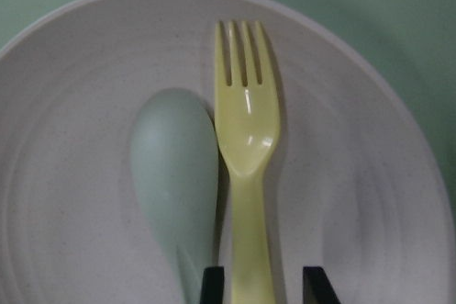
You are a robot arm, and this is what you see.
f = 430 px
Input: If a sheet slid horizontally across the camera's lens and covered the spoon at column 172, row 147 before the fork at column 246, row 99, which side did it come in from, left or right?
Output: left
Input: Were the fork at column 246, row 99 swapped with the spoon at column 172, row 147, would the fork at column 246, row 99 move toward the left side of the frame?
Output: yes
